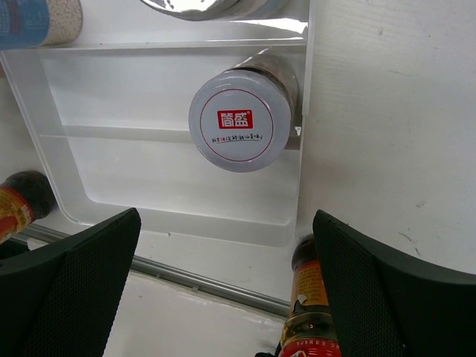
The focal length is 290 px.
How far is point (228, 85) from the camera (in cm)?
16.2
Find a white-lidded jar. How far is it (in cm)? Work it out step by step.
Pixel: (242, 114)
Endpoints: (224, 71), (272, 161)
Size in pixels = sqrt((272 - 224)^2 + (161 - 71)^2) = 102 px
Physical size ≈ 5.9 cm
Distance = focal length * physical size / size in pixels = 290 * 5.9 / 102 = 16.8 cm
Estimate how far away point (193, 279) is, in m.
0.402
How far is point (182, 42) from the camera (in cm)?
24.7
